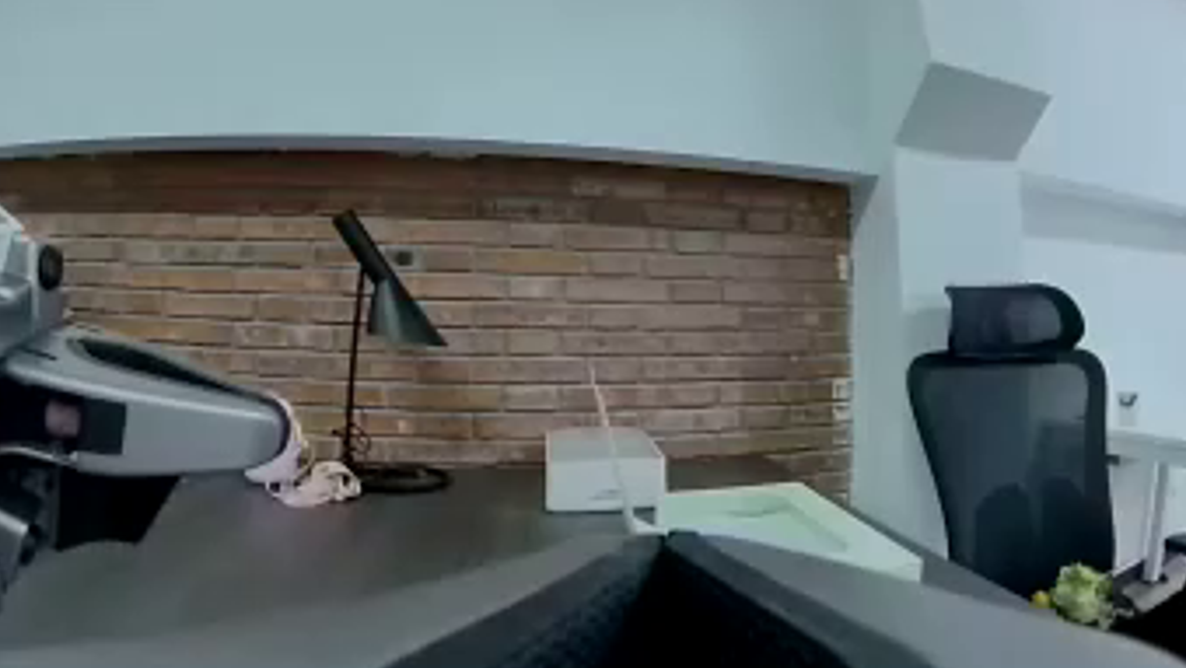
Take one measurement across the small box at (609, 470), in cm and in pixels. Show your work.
Physical span ≈ 19.9 cm
Opposite edges: (547, 470), (662, 470)
Span in the image = 662 - 547 = 115 px
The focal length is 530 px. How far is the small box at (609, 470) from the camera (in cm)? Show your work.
Depth = focal length * physical span / span in the image = 530 * 19.9 / 115 = 91.7 cm
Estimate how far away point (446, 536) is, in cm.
72.0
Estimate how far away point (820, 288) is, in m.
1.31
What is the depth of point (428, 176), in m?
1.12
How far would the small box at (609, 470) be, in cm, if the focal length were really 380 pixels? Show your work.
Depth = focal length * physical span / span in the image = 380 * 19.9 / 115 = 65.8 cm
